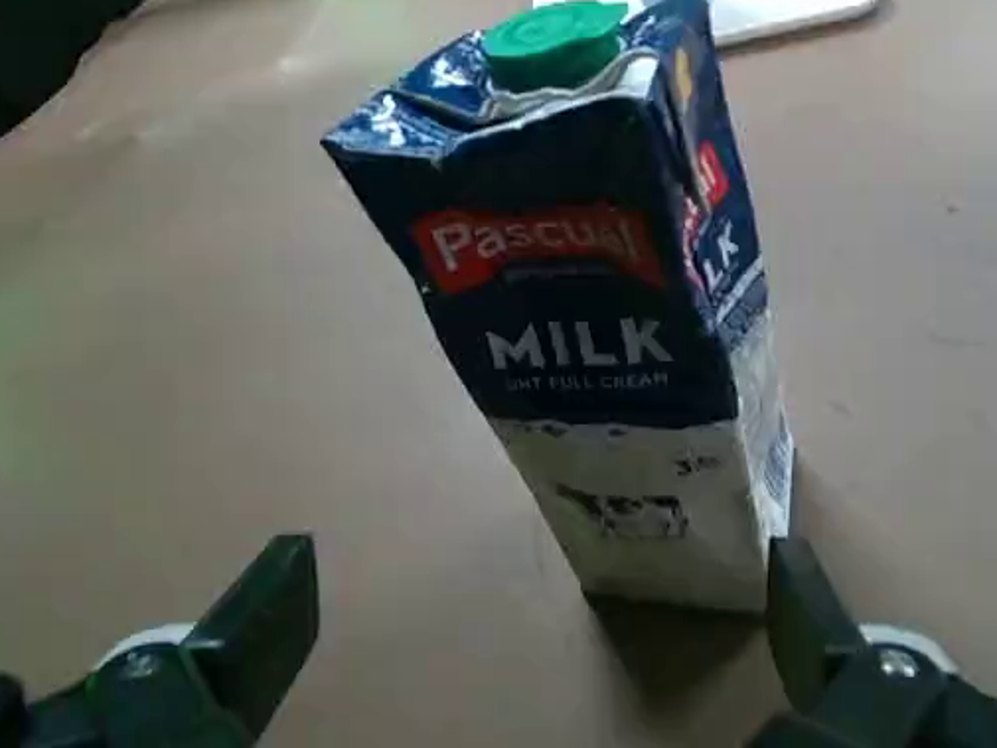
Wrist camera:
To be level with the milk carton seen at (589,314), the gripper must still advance 2.2 cm.
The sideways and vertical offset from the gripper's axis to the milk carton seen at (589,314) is 0.8 cm right and 4.4 cm up.
